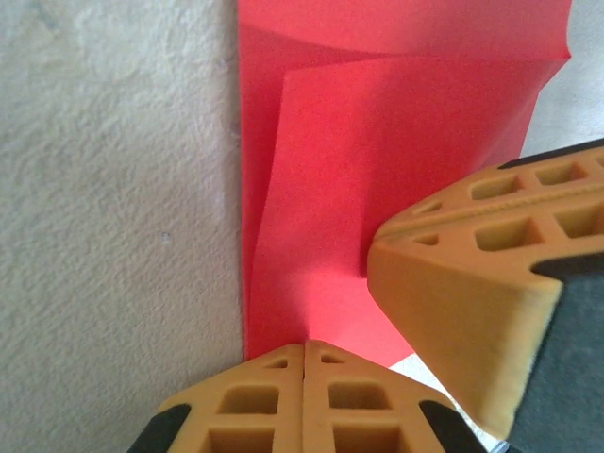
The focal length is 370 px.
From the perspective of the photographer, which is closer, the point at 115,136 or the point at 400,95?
the point at 115,136

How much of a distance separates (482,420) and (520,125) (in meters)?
0.09

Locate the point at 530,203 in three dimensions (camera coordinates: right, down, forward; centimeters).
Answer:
(4.5, -0.4, 7.1)

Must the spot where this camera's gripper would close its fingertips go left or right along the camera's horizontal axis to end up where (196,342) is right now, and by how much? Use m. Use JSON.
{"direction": "left", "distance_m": 0.021}

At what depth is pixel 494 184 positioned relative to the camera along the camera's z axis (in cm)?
8.5

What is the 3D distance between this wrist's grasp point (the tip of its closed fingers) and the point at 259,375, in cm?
2.2

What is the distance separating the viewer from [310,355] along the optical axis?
82mm

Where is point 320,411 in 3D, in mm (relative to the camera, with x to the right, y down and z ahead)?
(4, 31, 61)

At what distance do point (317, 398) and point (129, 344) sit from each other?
0.113 feet

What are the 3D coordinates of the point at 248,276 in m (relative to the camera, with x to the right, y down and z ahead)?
(-0.010, 0.010, 0.072)

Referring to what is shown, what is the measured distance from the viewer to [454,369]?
0.225ft

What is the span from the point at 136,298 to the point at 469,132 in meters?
0.08

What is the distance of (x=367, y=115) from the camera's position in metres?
0.07

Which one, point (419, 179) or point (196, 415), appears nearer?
point (196, 415)

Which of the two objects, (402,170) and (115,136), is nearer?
(115,136)

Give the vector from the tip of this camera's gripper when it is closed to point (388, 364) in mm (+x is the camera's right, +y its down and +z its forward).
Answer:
(28, 11, 25)

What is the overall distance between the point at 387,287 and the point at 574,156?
0.05 metres

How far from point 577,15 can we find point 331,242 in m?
0.10

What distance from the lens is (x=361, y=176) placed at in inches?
3.04

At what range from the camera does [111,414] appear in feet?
0.22

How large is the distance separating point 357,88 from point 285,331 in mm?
55

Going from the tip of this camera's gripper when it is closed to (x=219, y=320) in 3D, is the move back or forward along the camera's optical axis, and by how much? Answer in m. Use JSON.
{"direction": "back", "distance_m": 0.020}

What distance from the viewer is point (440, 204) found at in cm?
8.5

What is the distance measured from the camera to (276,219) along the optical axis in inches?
2.75

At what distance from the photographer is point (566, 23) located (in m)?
0.10
